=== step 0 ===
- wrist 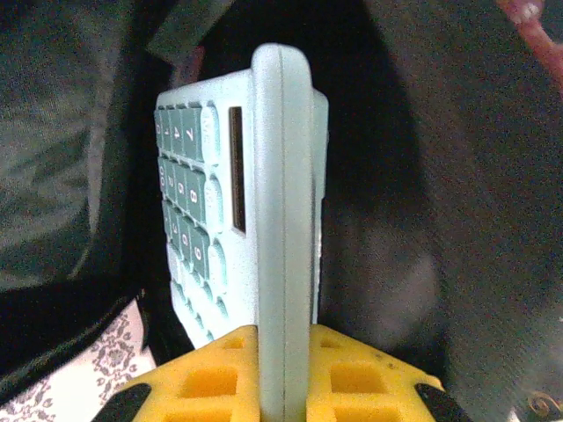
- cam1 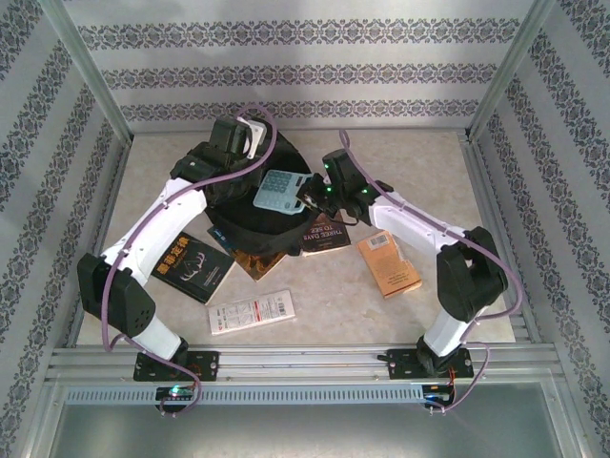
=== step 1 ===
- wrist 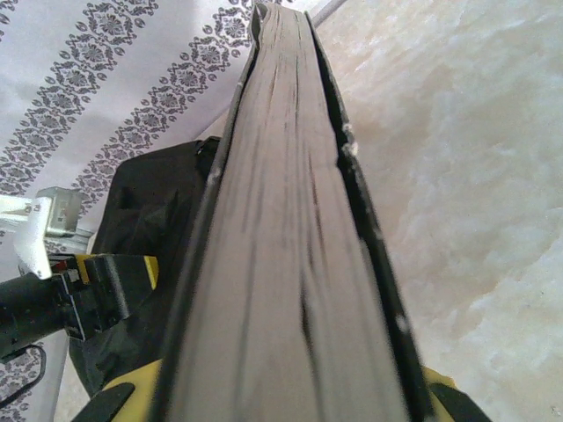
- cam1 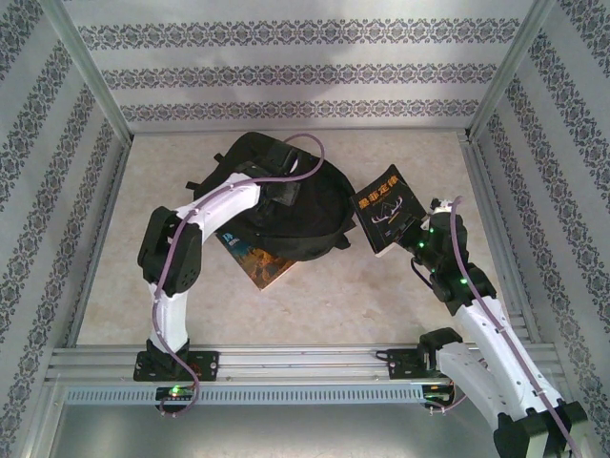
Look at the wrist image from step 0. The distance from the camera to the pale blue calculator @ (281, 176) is 0.058m.
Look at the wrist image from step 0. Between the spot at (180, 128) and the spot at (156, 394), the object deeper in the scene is the spot at (180, 128).
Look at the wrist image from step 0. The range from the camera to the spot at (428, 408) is 0.056m.
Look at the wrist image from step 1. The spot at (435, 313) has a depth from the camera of 0.261m.
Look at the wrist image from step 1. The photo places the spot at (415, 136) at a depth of 0.325m.
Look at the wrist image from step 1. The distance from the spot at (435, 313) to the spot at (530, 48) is 0.227m.
